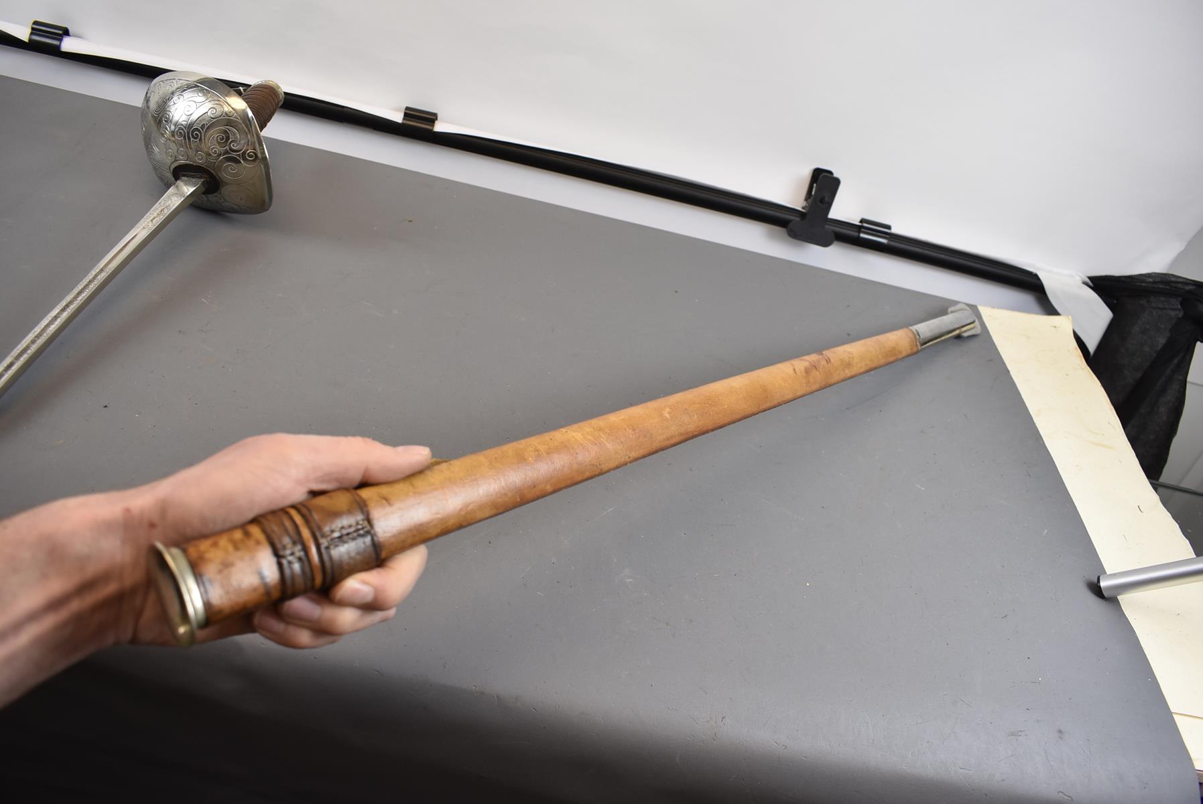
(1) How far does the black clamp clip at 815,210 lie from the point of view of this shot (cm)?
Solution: 94.8 centimetres
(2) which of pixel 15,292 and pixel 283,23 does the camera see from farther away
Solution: Pixel 283,23
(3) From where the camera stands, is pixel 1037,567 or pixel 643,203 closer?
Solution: Pixel 1037,567
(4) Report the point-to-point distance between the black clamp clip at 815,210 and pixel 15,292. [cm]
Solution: 72.8 centimetres
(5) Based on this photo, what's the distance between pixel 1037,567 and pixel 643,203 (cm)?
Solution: 53.2 centimetres
